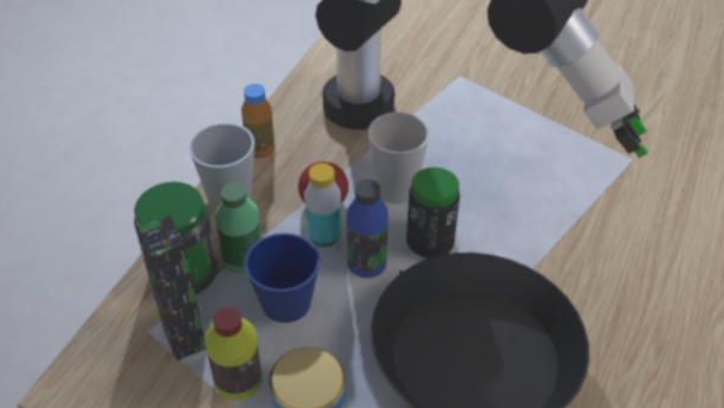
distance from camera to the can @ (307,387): 935 mm
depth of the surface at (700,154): 1238 mm
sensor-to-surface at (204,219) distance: 1000 mm
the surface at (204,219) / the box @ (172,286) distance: 121 mm
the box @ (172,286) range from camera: 902 mm
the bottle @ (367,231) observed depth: 1016 mm
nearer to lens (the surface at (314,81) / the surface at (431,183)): The surface at (431,183)
